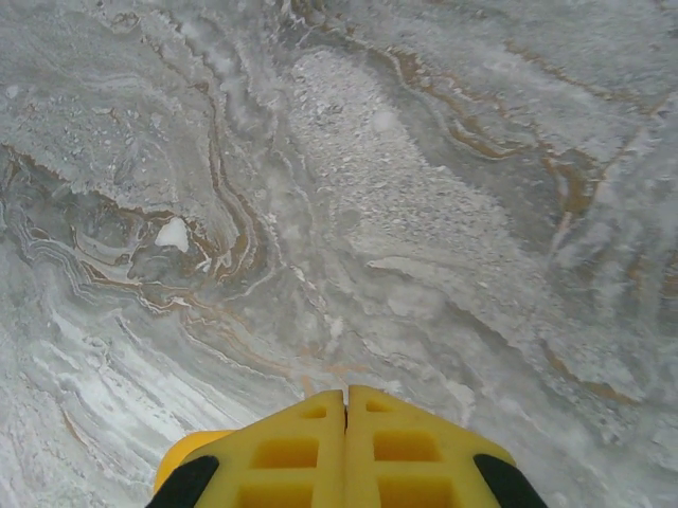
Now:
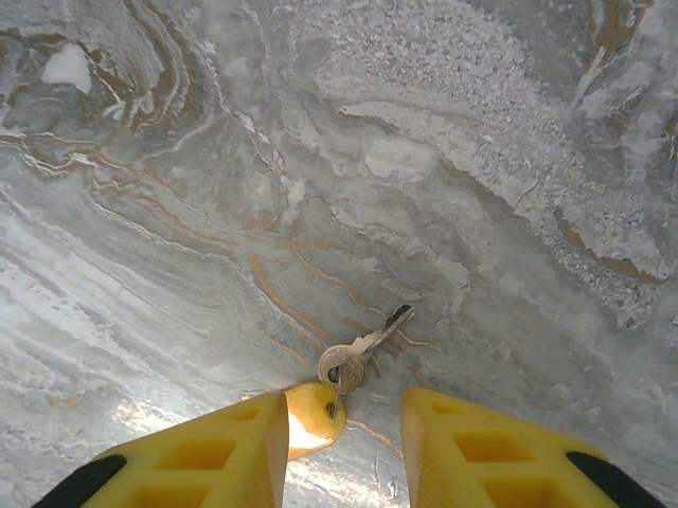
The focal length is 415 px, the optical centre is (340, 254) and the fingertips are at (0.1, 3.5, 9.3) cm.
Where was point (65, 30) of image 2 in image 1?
[172, 208]
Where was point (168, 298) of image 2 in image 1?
[240, 410]
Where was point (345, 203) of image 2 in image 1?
[374, 336]
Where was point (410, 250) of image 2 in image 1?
[425, 374]
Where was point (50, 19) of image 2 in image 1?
[162, 201]
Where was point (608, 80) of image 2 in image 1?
[576, 237]
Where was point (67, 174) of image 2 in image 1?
[169, 312]
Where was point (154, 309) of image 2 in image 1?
[228, 419]
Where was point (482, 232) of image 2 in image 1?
[483, 360]
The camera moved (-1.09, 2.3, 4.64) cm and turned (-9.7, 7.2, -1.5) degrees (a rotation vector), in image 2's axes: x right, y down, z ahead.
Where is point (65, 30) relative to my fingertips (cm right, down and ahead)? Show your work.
In image 1: (172, 208)
Lens distortion: small
With the camera's turn undone = (172, 208) rotated by (9.7, -7.2, 1.5) degrees = (102, 124)
Parallax in y = 124 - 30 = 94 px
Pixels from centre = 124 - 254 = -130 px
Depth = (focal length × move down - pixels from centre × move ahead) / parallax = (415 × 2.3 - (-130) × 4.64) / 94 = (954.5 - (-603.2)) / 94 = 1557.7 / 94 = 16.6 cm
Right of the camera ≈ -11.2 cm
Down from the camera ≈ -9.1 cm
Offset = (right, down, depth) - fingertips = (-11.2, -9.1, 16.6) - (0.1, 3.5, 9.3) = (-11.3, -12.6, 7.3) cm
Between the fingers? no
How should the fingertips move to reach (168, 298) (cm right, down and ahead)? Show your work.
In image 1: (240, 410)
Lens distortion: small
With the camera's turn undone = (240, 410) rotated by (9.7, -7.2, 1.5) degrees = (186, 335)
Parallax in y = 335 - 298 = 37 px
Pixels from centre = 335 - 254 = 81 px
Depth = (focal length × move down - pixels from centre × move ahead) / parallax = (415 × 2.3 - 81 × 4.64) / 37 = (954.5 - 375.84) / 37 = 578.66 / 37 = 15.6 cm
Right of the camera = (x - centre x) × depth / focal length = (168 - 340) × 15.6 / 415 = -6.5 cm
Down from the camera = (y - centre y) × depth / focal length = (298 - 254) × 15.6 / 415 = 1.7 cm
Offset = (right, down, depth) - fingertips = (-6.5, 1.7, 15.6) - (0.1, 3.5, 9.3) = (-6.6, -1.8, 6.3) cm
Between the fingers? no
